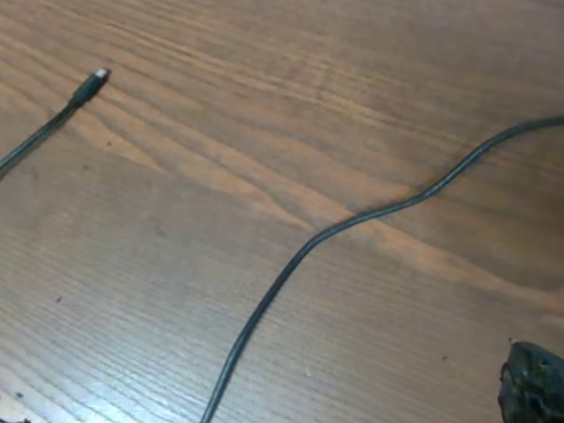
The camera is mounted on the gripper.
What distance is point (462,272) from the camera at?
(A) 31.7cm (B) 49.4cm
A
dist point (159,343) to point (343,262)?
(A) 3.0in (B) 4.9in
B
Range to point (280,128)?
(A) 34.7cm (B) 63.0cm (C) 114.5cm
A
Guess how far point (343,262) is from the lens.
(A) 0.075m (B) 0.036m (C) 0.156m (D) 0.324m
D
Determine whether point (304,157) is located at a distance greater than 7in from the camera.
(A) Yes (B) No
A
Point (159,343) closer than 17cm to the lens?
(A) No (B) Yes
A
